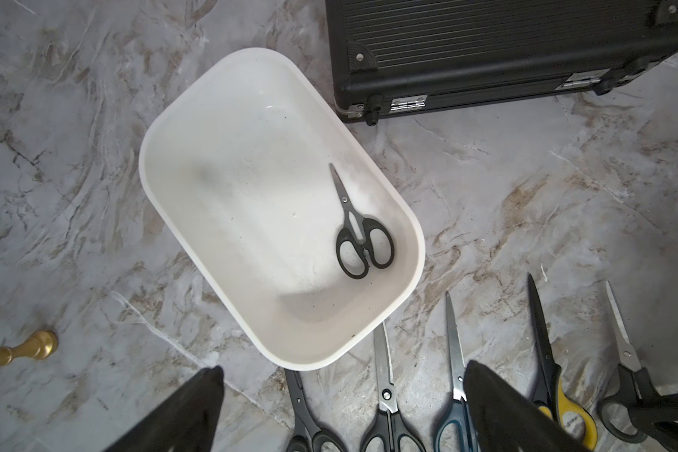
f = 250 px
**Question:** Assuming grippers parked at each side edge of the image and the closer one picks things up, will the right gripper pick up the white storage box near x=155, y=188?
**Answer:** no

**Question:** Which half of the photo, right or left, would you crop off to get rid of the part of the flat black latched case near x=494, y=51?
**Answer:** right

